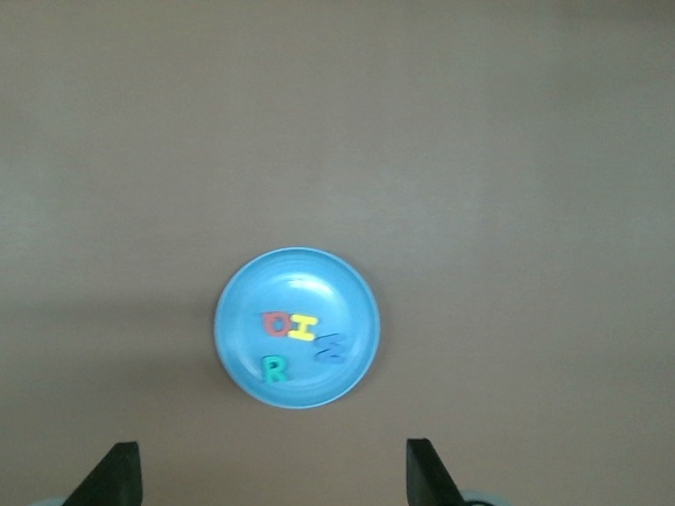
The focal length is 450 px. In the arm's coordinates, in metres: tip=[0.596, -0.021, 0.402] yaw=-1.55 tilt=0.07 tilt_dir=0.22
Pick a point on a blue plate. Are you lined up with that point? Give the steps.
Blue plate: pixel (297, 317)
Spot straight below the gripper: (297, 315)
Gap right in the image ≈ 0.000 m
Gap up in the image ≈ -0.003 m
Image right, in the arm's axes = (cos(yaw), sin(yaw)) = (cos(-1.55), sin(-1.55)) = (0.021, -1.000)
Image up, in the arm's axes = (-sin(yaw), cos(yaw)) = (1.000, 0.021)
Move = gap right × image right + gap up × image up = 0.000 × (0.021, -1.000) + (-0.003) × (1.000, 0.021) = (-0.003, 0.000) m
Target = tip + move = (0.596, -0.021) + (-0.003, 0.000) = (0.593, -0.021) m
Distance to move = √((-0.003)² + 0.000²) = 0.003 m
Lined up (within 0.02 m)? 0.003 < 0.02, so yes
